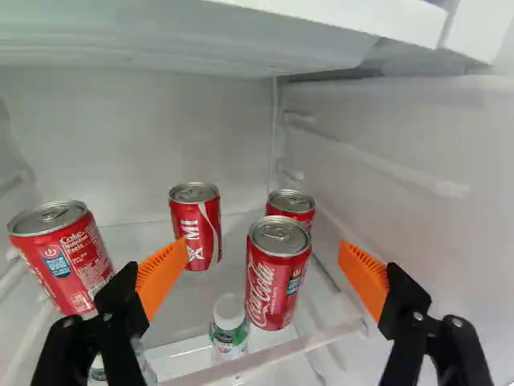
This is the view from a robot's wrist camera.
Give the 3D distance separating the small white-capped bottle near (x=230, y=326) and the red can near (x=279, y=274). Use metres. 0.134 m
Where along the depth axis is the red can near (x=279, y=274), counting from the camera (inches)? 6.0 in
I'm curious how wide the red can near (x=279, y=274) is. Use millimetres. 50 mm
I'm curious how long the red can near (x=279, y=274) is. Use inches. 4.4 in
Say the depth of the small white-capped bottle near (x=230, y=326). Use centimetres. 23.2 cm
